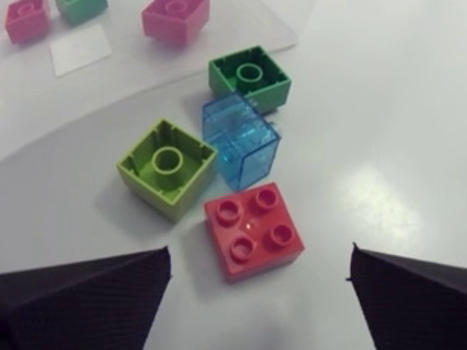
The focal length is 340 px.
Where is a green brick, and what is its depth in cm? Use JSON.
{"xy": [245, 73], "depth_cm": 17.7}
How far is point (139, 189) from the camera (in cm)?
13.8
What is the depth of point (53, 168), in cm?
15.4
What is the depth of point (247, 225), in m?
0.133
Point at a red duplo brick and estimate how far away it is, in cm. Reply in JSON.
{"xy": [254, 236], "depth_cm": 13.1}
